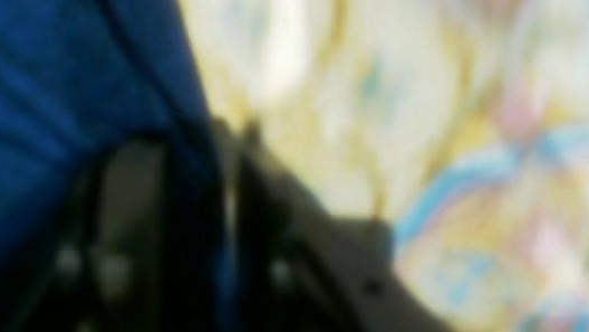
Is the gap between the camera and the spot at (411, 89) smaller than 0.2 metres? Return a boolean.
True
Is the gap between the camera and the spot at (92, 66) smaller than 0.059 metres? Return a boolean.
False
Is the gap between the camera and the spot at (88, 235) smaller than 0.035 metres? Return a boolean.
False
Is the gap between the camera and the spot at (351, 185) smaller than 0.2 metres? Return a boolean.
True
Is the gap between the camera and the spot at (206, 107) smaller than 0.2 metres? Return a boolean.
True
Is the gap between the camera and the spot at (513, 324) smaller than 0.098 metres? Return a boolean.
False
